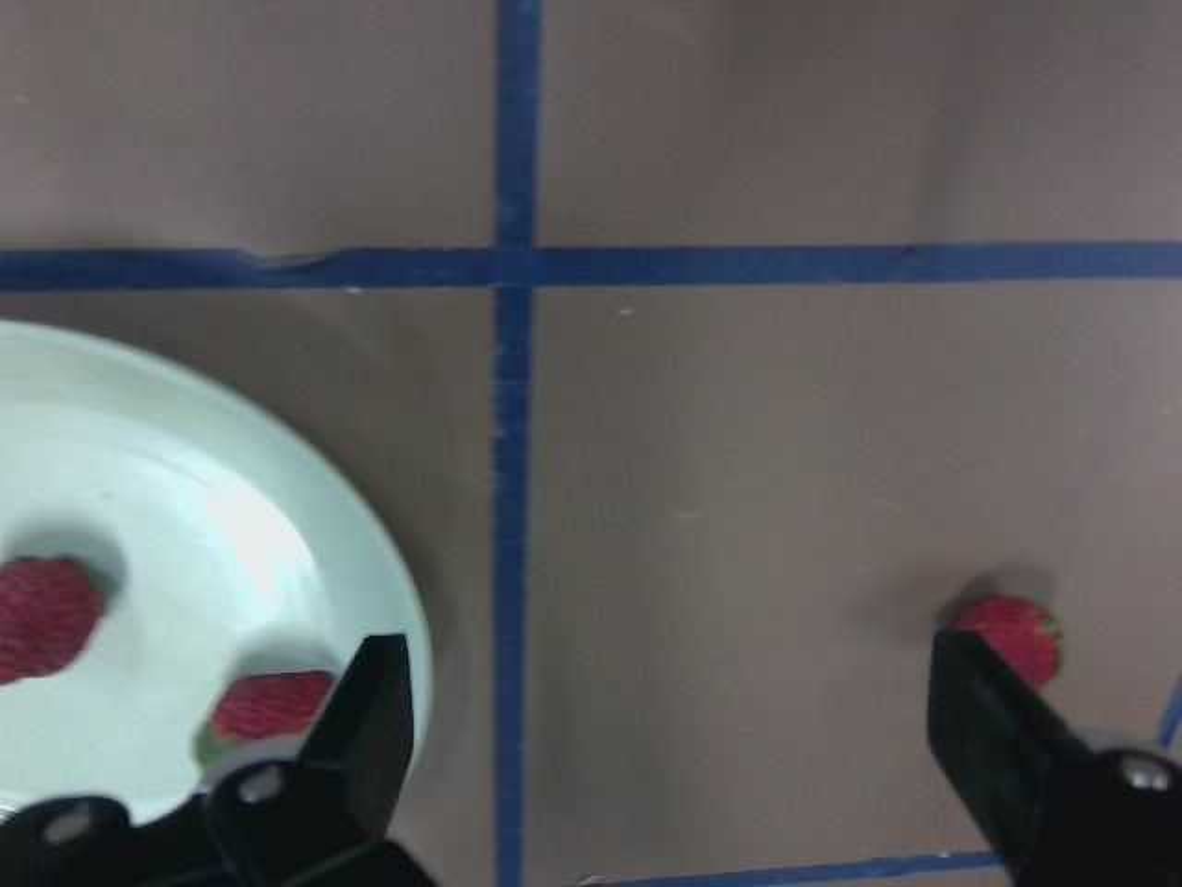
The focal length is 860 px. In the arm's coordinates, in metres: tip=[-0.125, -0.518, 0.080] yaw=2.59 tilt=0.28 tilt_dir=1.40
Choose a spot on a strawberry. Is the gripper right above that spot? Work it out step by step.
Strawberry: at (50, 605)
Where the gripper would land: (621, 452)
Offset right in the image ≈ -0.149 m
Offset up in the image ≈ -0.026 m
Image right, in the arm's axes = (cos(yaw), sin(yaw)) = (cos(2.59), sin(2.59)) = (-0.852, 0.524)
Image up, in the arm's axes = (-sin(yaw), cos(yaw)) = (-0.524, -0.852)
Move = offset right × image right + offset up × image up = -0.149 × (-0.852, 0.524) + (-0.026) × (-0.524, -0.852) = (0.141, -0.056) m
New position = tip + move = (-0.125, -0.518) + (0.141, -0.056) = (0.016, -0.574) m
Length of the move = √(0.141² + (-0.056)²) = 0.152 m
Lined up (within 0.02 m)? 0.152 ≥ 0.02, so no
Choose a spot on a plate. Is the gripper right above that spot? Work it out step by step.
Plate: at (244, 558)
Where the gripper would land: (621, 452)
Offset right in the image ≈ -0.101 m
Offset up in the image ≈ -0.020 m
Image right, in the arm's axes = (cos(yaw), sin(yaw)) = (cos(2.59), sin(2.59)) = (-0.852, 0.524)
Image up, in the arm's axes = (-sin(yaw), cos(yaw)) = (-0.524, -0.852)
Move = offset right × image right + offset up × image up = -0.101 × (-0.852, 0.524) + (-0.020) × (-0.524, -0.852) = (0.097, -0.036) m
New position = tip + move = (-0.125, -0.518) + (0.097, -0.036) = (-0.028, -0.554) m
Length of the move = √(0.097² + (-0.036)²) = 0.103 m
Lined up (within 0.02 m)? 0.103 ≥ 0.02, so no
